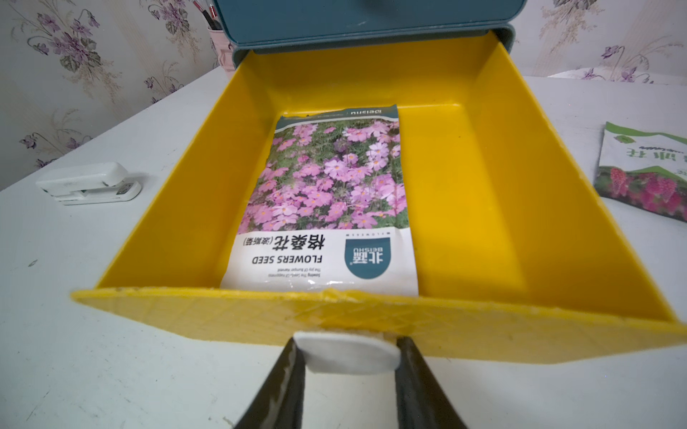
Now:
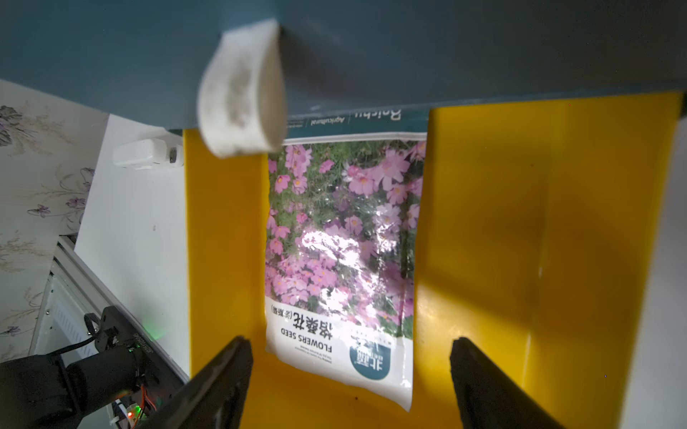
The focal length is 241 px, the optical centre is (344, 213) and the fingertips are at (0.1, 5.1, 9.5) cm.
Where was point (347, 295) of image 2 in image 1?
[343, 207]
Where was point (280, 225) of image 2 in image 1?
[278, 168]
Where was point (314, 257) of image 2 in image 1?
[311, 184]
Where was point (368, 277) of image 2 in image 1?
[363, 190]
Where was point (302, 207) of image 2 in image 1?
[305, 152]
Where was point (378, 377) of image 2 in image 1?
[378, 272]
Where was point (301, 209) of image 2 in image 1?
[303, 153]
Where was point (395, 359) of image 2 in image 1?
[395, 247]
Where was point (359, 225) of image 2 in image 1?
[355, 158]
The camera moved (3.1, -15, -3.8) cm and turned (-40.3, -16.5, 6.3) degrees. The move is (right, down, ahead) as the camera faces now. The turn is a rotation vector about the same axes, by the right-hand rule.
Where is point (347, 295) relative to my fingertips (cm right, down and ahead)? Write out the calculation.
In image 1: (343, 207)
Lens distortion: small
Corrected for the turn = (343, 207) rotated by (40.3, 16.5, -6.3) degrees = (417, -14)
Shift in y = -14 - 295 = -309 px
Pixels from centre = -14 - 213 = -227 px
Depth = (focal length * move down - pixels from centre * move ahead) / shift = (241 * (-15) - (-227) * (-3.8)) / (-309) = (-3615 - 862.6) / (-309) = -4477.6 / (-309) = 14.5 cm
Right of the camera ~ 0.2 cm
Down from the camera ~ 4.6 cm
From the fingertips = (right, down, depth) - fingertips = (0.2, 4.6, 14.5) - (0.1, 5.1, 9.5) = (0.1, -0.5, 5.0) cm
Between the fingers? no
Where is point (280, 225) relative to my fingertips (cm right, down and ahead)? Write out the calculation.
In image 1: (278, 168)
Lens distortion: small
Corrected for the turn = (278, 168) rotated by (40.3, 16.5, -6.3) degrees = (318, -63)
Shift in y = -63 - 225 = -288 px
Pixels from centre = -63 - 213 = -276 px
Depth = (focal length * move down - pixels from centre * move ahead) / shift = (241 * (-15) - (-276) * (-3.8)) / (-288) = (-3615 - 1048.8) / (-288) = -4663.8 / (-288) = 16.2 cm
Right of the camera = (x - centre x) * depth / focal length = (280 - 344) * 16.2 / 241 = -4.3 cm
Down from the camera = (y - centre y) * depth / focal length = (225 - 213) * 16.2 / 241 = 0.8 cm
From the fingertips = (right, down, depth) - fingertips = (-4.3, 0.8, 16.2) - (0.1, 5.1, 9.5) = (-4.4, -4.3, 6.7) cm
Between the fingers? no
